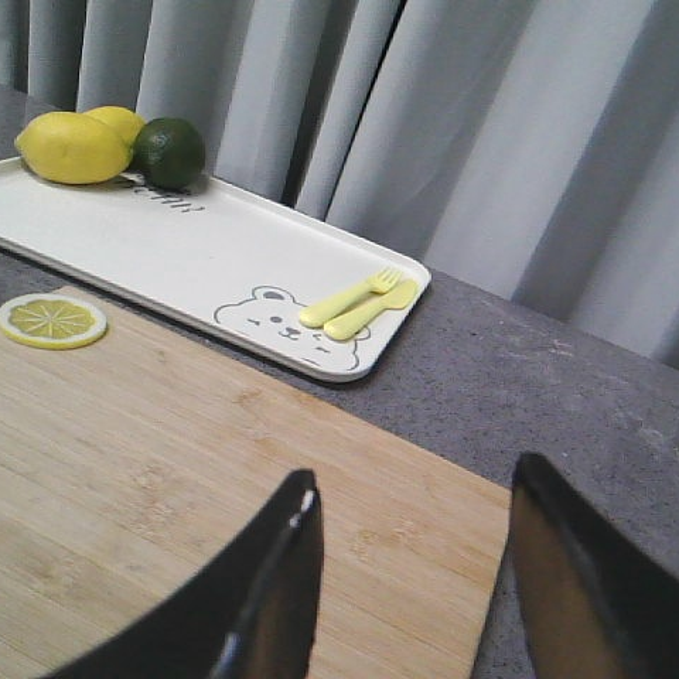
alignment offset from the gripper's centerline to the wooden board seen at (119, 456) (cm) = 14.8 left / 11.3 down
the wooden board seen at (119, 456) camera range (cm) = 34.8
